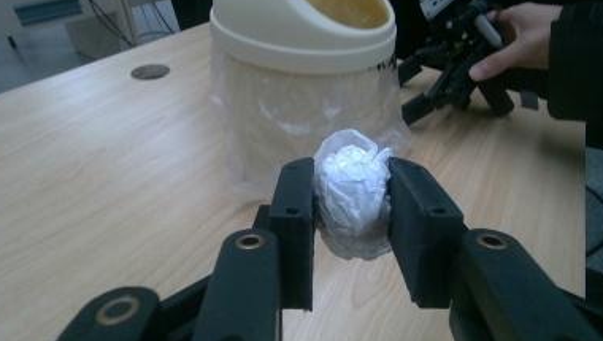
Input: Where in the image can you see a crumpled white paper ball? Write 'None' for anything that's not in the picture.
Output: (353, 191)
